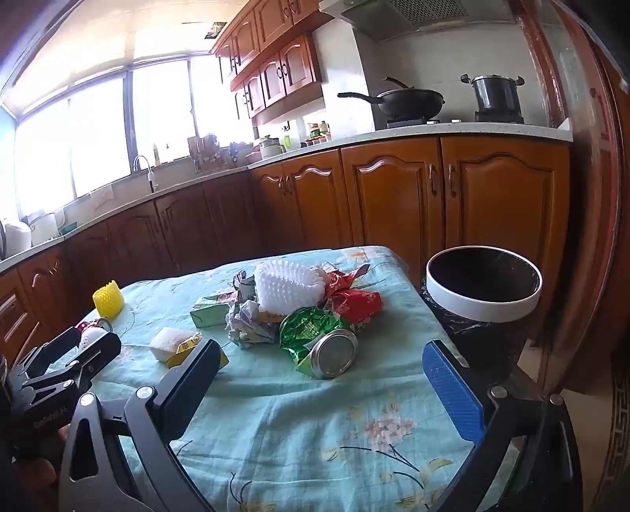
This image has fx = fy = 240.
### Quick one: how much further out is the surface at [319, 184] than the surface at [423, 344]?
Estimated 35.1 inches.

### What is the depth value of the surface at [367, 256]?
I'd estimate 19.2 inches.

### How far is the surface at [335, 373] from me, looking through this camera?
Close to 8.9 inches.

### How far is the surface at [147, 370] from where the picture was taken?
10.3 inches or so.

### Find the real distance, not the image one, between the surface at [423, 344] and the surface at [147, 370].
About 14.5 inches.

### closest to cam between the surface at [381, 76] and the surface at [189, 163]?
It looks like the surface at [381, 76] is nearer.

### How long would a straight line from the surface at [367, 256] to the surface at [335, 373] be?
I get 11.9 inches.

